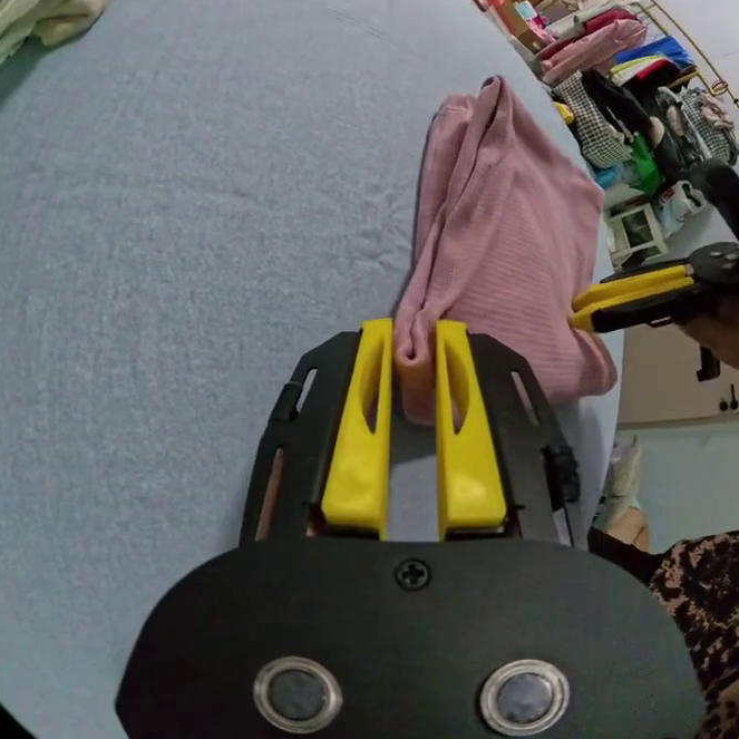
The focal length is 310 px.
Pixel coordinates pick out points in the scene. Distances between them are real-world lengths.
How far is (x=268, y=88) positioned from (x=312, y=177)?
94 mm

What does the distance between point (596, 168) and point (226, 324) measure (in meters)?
2.02

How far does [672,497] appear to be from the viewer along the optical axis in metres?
1.49

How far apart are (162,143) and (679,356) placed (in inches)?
105.72

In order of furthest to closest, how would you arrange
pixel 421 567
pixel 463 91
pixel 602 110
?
1. pixel 602 110
2. pixel 463 91
3. pixel 421 567

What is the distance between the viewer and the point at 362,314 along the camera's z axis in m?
0.21

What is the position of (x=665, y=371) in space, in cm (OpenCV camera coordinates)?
(211.0, 9.0, 162.8)

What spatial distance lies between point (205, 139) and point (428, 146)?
0.655 feet

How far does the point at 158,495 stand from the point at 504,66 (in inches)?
31.58

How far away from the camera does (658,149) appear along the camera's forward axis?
0.97 m

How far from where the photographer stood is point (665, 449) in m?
1.67

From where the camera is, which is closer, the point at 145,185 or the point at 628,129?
the point at 145,185

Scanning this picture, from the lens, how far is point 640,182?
1127 mm

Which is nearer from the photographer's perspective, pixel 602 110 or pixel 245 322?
pixel 245 322

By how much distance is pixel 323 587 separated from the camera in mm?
51

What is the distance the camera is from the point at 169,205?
0.15 meters

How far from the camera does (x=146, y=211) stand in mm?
144

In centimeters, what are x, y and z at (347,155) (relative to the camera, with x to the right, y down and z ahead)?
(-2.2, -16.8, 21.4)

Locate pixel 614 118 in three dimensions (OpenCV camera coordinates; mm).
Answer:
(1171, -1200, 898)

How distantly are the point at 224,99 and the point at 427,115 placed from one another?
0.21 metres

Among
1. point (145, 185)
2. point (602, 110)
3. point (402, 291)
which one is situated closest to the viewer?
point (145, 185)

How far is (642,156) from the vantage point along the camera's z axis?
1.03m

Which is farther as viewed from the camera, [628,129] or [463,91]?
[628,129]
